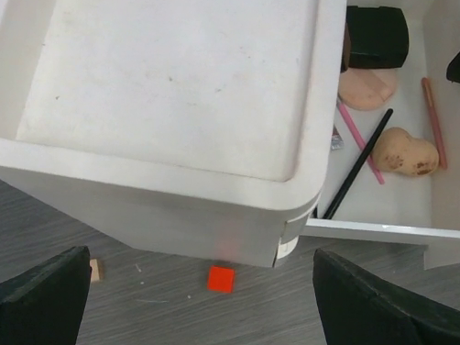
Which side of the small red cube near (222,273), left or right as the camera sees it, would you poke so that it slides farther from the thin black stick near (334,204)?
right

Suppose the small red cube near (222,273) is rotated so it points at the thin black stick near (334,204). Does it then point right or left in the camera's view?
right

